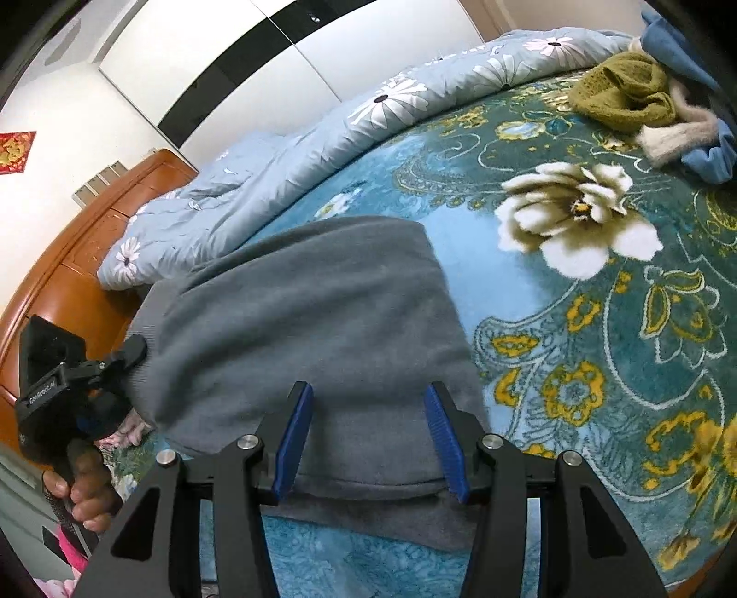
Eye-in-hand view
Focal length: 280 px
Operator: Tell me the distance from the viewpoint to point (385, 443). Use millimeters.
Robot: I'd say 125mm.
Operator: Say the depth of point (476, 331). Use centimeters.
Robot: The depth is 18.2cm.
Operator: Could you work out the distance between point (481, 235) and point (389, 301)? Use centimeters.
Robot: Best guess: 13.0cm.
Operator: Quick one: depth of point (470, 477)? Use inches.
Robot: That's 2.5in.
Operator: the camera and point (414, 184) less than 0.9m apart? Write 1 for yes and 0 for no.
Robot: 1
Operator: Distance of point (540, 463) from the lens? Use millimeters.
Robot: I'd say 65mm.
